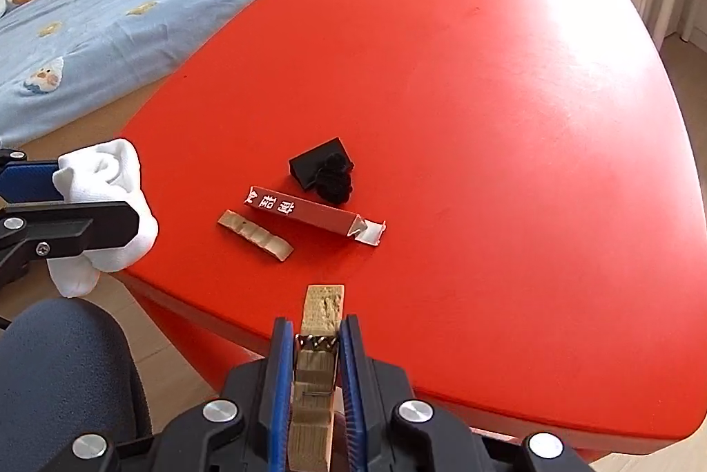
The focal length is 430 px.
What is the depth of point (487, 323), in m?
0.223
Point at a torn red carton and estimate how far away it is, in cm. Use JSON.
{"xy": [344, 222], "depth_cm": 26.2}
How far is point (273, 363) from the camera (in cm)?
9.8
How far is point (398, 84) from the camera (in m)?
0.364
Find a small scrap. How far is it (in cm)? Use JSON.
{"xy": [229, 219], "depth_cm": 29.3}
